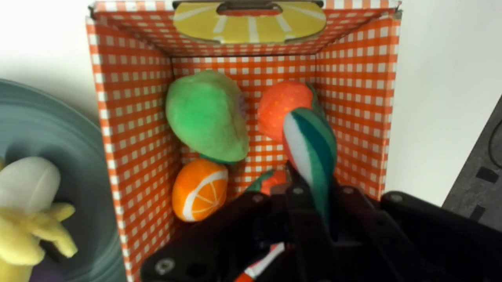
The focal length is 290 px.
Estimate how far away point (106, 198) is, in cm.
28.9
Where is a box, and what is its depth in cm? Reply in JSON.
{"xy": [342, 59], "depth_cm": 22.0}
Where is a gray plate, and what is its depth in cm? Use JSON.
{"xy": [46, 131], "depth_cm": 26.8}
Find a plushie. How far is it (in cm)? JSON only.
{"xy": [202, 108], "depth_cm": 20.9}
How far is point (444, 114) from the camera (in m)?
0.29
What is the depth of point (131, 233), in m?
0.19
